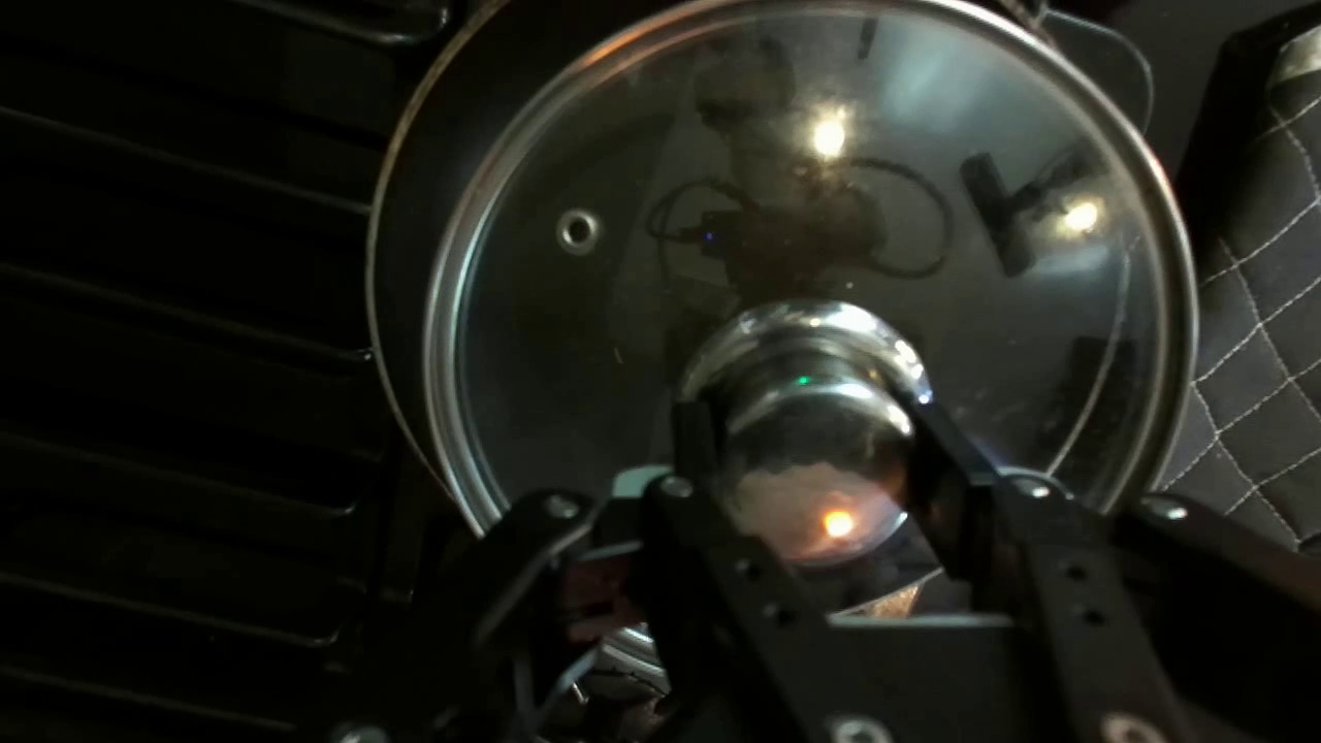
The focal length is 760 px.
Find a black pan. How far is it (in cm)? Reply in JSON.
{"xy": [407, 268], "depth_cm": 18.9}
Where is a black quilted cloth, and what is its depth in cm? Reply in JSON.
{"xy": [1258, 311], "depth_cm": 27.7}
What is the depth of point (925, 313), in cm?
18.1
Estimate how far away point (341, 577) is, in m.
0.315
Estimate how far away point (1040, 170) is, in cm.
16.9
